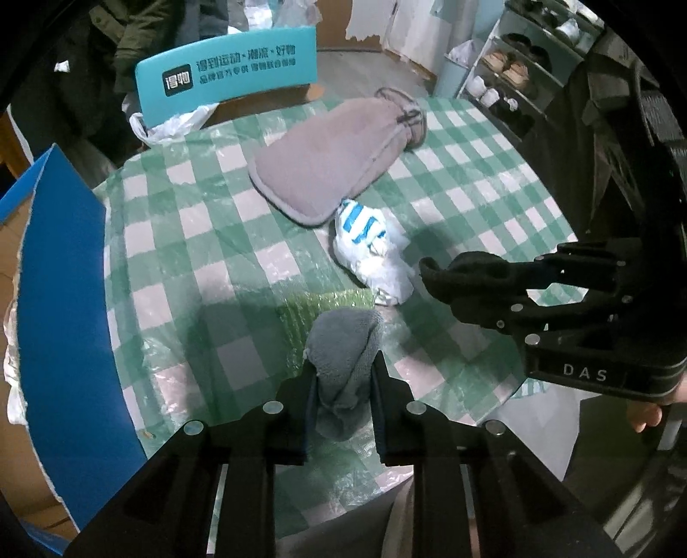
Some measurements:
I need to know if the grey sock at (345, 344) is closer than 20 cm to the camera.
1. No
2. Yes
2. Yes
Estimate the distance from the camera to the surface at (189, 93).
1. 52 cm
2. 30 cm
2. 30 cm
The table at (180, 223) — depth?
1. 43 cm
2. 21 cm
2. 21 cm
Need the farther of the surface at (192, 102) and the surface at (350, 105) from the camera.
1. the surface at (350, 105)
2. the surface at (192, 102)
2. the surface at (192, 102)
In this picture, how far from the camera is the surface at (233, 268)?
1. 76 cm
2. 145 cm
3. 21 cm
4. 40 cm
3. 21 cm
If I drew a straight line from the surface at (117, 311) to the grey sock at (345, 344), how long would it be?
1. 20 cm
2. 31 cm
1. 20 cm
